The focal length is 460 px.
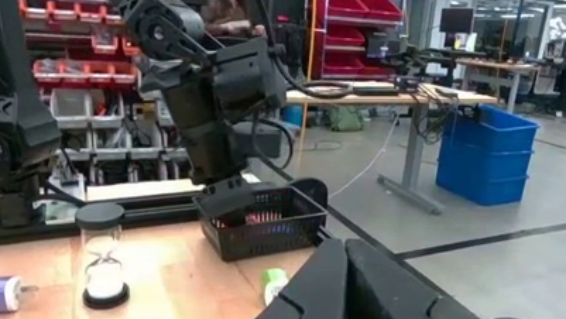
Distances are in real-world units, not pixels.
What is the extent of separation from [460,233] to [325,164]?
1451mm

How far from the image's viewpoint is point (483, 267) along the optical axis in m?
2.288

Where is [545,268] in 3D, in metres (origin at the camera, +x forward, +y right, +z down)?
(2.280, 1.358, 0.566)

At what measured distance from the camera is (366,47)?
5.075 m

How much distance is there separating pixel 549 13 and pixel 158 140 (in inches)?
202.91

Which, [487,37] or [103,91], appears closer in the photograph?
[103,91]

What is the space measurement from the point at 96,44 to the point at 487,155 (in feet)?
7.927

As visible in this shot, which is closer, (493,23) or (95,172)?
(95,172)

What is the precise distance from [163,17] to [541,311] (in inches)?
81.64

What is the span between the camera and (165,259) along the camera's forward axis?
22.35 inches

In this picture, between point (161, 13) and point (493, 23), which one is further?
point (493, 23)

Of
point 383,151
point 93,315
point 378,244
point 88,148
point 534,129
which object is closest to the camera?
point 93,315

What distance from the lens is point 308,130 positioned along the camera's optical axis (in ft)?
16.474

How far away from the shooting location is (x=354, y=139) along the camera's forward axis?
477.7 centimetres

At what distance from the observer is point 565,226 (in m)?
2.834

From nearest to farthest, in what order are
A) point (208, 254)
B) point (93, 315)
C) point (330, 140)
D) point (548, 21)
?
point (93, 315), point (208, 254), point (330, 140), point (548, 21)

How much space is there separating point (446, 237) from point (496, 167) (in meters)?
0.740

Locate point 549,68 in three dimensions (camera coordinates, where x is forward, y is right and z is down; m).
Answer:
(5.488, 3.264, -1.111)

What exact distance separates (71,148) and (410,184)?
6.992 ft

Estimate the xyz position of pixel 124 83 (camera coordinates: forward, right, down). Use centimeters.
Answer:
(209.6, -71.0, -33.8)

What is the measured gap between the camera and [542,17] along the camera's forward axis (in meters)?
5.345

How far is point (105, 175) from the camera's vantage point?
2.190 m

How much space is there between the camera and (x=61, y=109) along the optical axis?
2.037m
